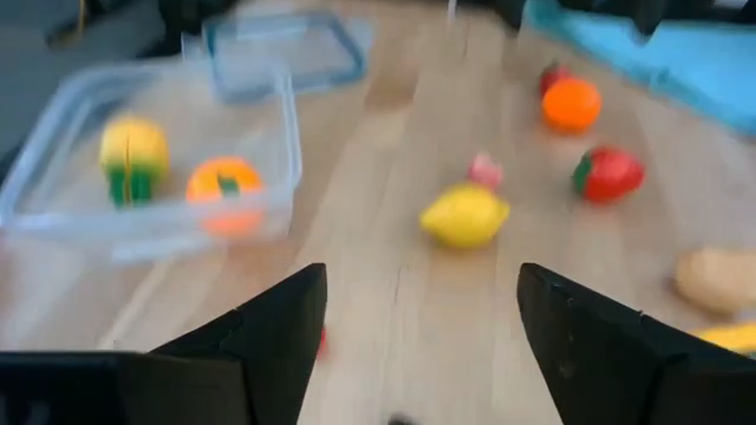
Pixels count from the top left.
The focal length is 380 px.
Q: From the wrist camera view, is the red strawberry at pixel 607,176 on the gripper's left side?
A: No
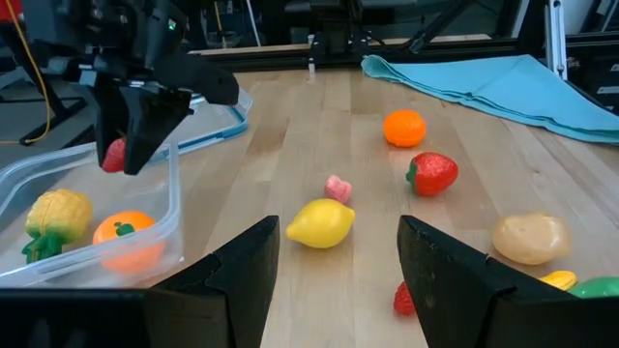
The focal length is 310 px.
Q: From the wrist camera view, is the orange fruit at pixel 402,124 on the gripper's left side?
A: No
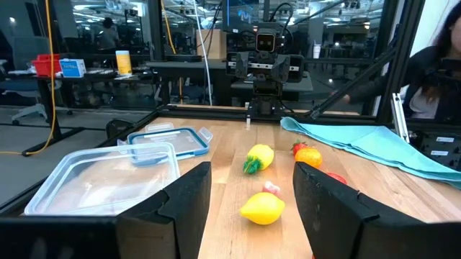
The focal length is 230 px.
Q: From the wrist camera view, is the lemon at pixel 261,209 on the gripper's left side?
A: No
